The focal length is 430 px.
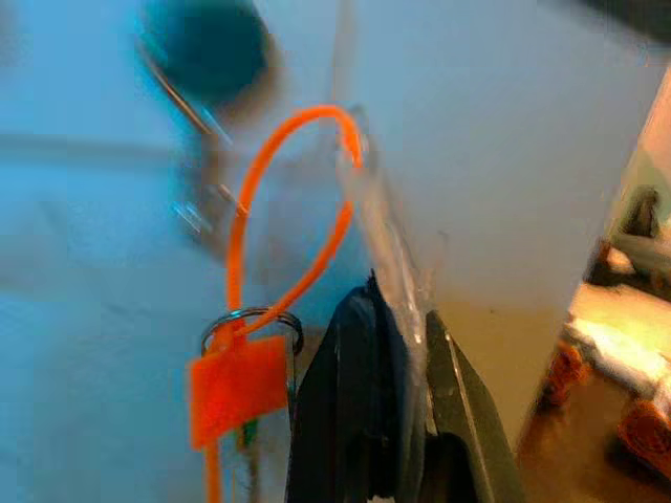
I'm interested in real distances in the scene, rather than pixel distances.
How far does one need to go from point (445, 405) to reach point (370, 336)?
1.8 centimetres

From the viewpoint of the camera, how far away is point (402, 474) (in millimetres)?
70

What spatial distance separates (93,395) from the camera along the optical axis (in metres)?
0.10

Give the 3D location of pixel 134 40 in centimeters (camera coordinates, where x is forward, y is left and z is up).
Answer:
(8.2, 3.9, 4.0)

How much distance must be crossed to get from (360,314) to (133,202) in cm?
5.3

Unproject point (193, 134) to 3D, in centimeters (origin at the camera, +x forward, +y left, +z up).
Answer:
(8.8, 2.9, 2.3)

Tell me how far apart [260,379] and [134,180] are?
49 mm

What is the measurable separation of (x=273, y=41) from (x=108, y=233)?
0.05 metres

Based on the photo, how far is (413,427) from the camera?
0.232ft

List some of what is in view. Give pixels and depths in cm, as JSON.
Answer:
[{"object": "blurred hook", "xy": [198, 198], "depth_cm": 9.1}, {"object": "keys", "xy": [243, 383], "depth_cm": 8.8}]

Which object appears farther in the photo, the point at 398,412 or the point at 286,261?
the point at 286,261

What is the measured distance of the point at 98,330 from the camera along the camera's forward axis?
3.72 inches

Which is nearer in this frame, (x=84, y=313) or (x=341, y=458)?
(x=341, y=458)

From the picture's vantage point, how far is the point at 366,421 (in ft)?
0.23

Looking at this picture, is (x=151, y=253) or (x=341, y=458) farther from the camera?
(x=151, y=253)

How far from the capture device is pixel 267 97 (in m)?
0.09

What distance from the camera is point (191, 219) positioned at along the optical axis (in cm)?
9.2

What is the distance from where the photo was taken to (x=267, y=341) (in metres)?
0.09
